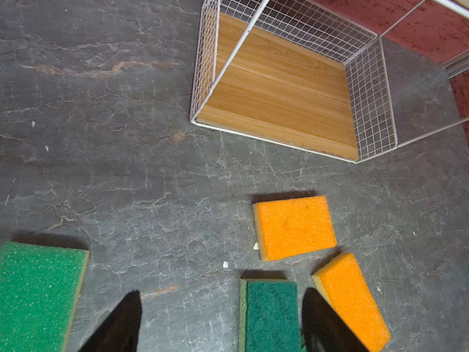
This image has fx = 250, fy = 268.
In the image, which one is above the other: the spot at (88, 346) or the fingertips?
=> The fingertips.
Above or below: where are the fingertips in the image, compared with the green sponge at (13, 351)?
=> Above.
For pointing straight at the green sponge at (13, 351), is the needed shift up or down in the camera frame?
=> Down.
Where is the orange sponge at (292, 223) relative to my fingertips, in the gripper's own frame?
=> Right by 3.9 in; down by 5.2 in; forward by 8.0 in.
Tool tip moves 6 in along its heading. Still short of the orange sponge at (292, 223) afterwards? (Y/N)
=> Y.
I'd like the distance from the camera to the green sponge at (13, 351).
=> 7.9 in.
